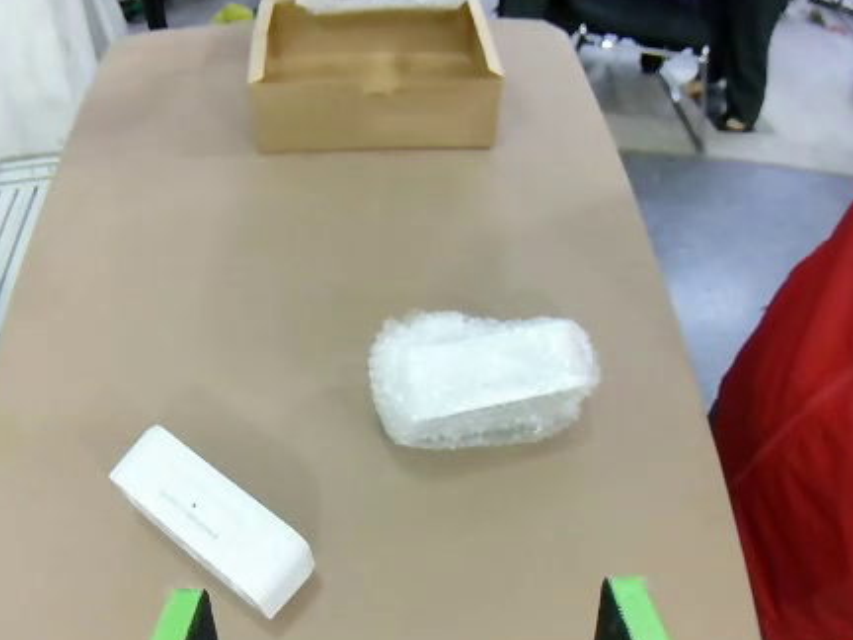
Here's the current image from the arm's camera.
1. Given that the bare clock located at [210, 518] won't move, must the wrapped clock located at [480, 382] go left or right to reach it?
Left.
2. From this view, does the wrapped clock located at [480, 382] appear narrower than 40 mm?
No.
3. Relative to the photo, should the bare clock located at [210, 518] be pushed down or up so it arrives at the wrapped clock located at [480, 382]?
Up.
